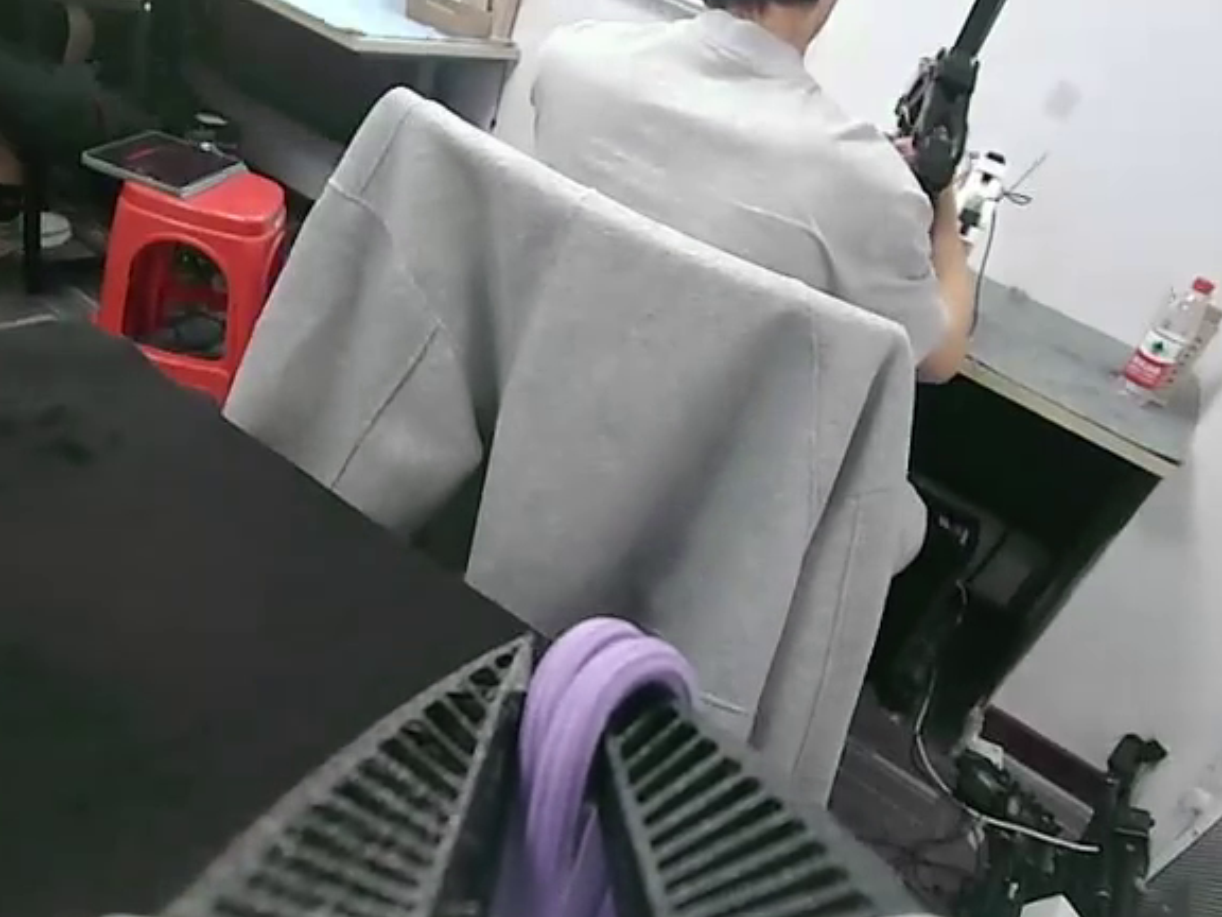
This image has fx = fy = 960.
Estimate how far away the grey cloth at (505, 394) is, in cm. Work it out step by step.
True size ≈ 58.1 cm
Edge pixels: (278, 286), (889, 577)
Size in pixels = sqrt((889 - 278)^2 + (577 - 286)^2) = 677 px
Depth = focal length * true size / size in pixels = 960 * 58.1 / 677 = 82.4 cm
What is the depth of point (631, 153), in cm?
88.2
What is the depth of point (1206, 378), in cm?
177.3
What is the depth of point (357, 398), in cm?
86.3
